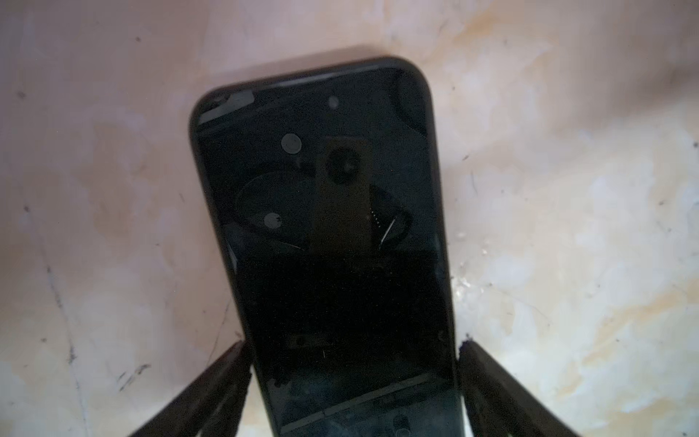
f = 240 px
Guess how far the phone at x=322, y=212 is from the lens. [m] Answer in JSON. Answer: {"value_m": 0.083}
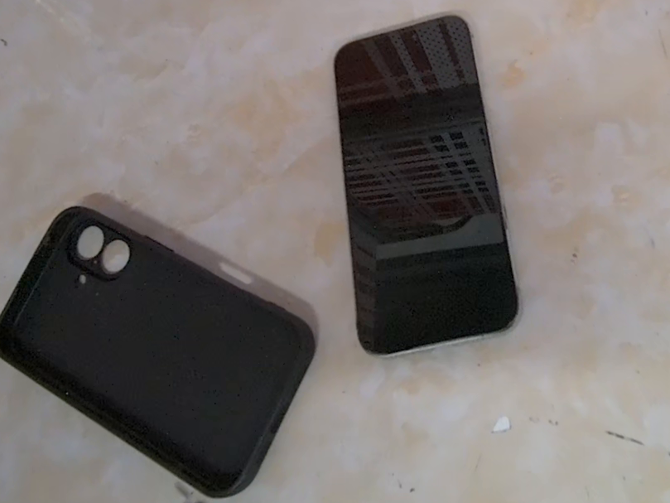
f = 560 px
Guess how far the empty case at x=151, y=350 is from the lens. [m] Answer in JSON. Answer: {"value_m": 0.287}
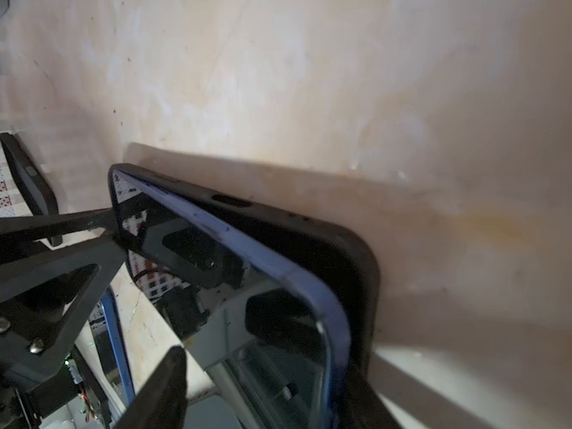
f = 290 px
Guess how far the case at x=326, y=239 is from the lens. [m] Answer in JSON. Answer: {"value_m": 0.081}
